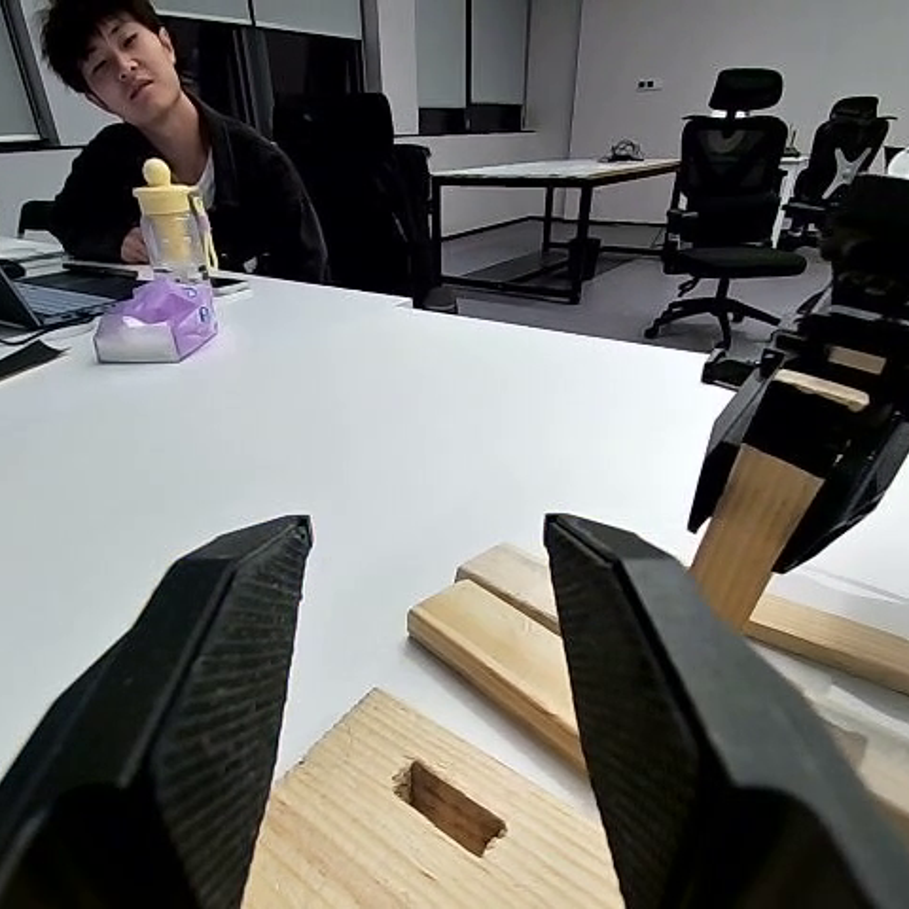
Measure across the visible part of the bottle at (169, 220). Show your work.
Actual span ≈ 7.0 cm
Edges: (143, 227), (194, 215)
Apparent span = √((194 - 143)² + (227 - 215)²) = 52 px
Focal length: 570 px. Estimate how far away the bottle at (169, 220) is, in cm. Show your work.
Distance from the camera = focal length · actual span / apparent span = 570 · 7.0 / 52 = 76.7 cm
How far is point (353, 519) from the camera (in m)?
0.36
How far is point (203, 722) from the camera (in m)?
0.06
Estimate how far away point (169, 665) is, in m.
0.06
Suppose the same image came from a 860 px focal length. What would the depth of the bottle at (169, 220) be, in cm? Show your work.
Distance from the camera = focal length · actual span / apparent span = 860 · 7.0 / 52 = 115.8 cm
